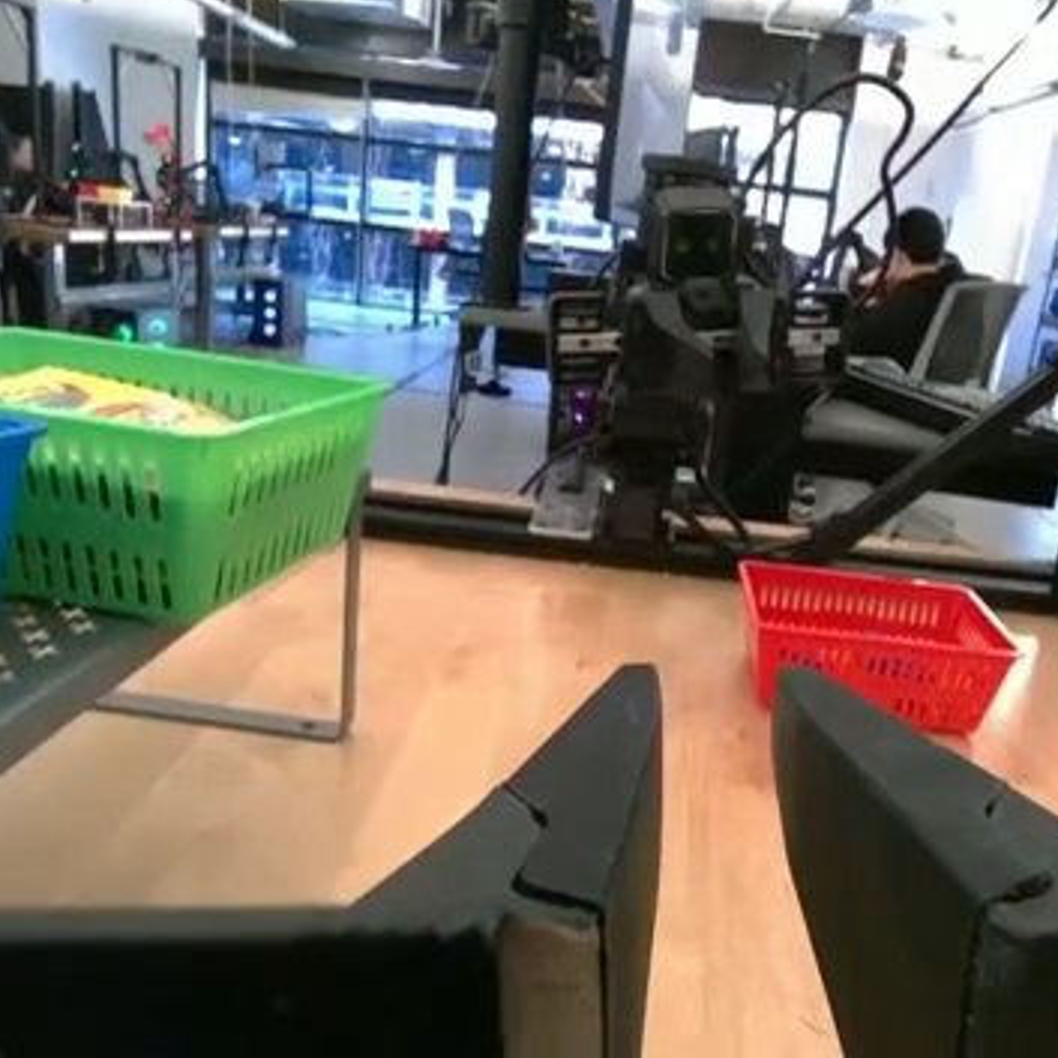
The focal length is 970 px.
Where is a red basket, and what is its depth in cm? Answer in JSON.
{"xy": [867, 609], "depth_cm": 62.4}
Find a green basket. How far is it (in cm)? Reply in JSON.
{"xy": [166, 517], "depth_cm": 24.9}
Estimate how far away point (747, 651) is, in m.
0.612
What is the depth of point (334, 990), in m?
0.035
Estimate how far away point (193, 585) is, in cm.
25.8
